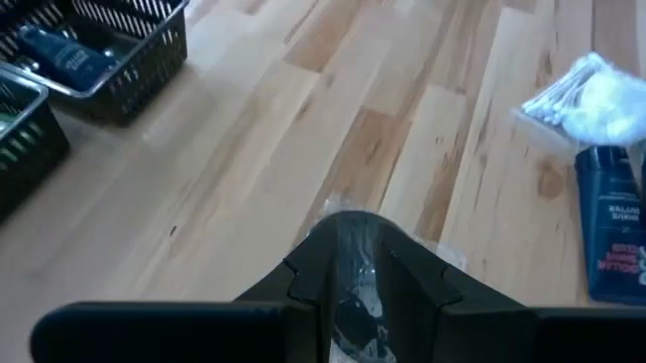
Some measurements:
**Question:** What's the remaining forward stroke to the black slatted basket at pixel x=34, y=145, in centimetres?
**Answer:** About 10 centimetres along the axis.

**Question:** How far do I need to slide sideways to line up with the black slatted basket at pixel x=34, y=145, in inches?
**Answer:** Probably 8 inches to the left.

